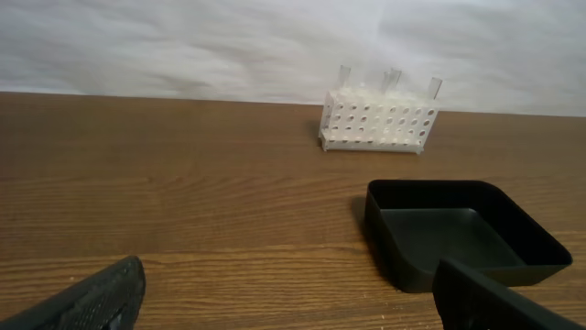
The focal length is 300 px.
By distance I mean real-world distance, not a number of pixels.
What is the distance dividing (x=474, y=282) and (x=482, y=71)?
0.740 meters

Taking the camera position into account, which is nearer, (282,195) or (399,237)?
(399,237)

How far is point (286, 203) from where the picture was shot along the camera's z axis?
37.4 centimetres

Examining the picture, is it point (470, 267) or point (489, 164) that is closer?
point (470, 267)

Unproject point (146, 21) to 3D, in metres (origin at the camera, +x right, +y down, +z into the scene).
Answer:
(-0.242, -0.248, 0.508)

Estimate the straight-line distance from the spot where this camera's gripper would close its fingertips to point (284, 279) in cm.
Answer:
20.1

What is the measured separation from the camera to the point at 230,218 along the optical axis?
1.117 ft

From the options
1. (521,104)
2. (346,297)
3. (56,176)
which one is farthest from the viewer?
(521,104)

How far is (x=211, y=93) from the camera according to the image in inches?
23.69

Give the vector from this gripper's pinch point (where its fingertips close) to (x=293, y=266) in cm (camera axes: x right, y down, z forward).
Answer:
(0.6, 6.5, 20.1)

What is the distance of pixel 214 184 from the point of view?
0.387 metres

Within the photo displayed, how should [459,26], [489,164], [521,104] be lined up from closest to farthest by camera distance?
[489,164] < [459,26] < [521,104]

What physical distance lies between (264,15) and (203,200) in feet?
1.184

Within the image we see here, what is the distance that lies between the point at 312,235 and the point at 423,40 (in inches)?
19.35

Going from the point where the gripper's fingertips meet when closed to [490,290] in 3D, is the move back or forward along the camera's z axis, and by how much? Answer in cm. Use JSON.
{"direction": "back", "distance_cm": 2.5}

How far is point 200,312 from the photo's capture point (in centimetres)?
24.9

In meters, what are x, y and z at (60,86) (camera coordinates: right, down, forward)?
(-0.422, -0.147, 0.547)

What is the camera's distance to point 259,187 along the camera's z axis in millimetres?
393

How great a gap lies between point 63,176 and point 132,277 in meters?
0.357

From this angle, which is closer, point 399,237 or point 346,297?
point 346,297

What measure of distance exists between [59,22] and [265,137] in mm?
392

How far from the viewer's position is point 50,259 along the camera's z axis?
0.272 metres

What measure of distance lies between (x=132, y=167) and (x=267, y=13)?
13.83 inches

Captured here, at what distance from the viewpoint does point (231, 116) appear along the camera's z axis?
0.552 meters

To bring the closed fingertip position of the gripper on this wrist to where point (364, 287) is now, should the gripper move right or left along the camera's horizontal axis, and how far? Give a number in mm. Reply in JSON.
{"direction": "right", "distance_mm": 75}

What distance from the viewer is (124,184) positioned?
1.205 feet

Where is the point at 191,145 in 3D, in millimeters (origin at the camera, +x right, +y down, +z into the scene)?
(-147, -31, 456)
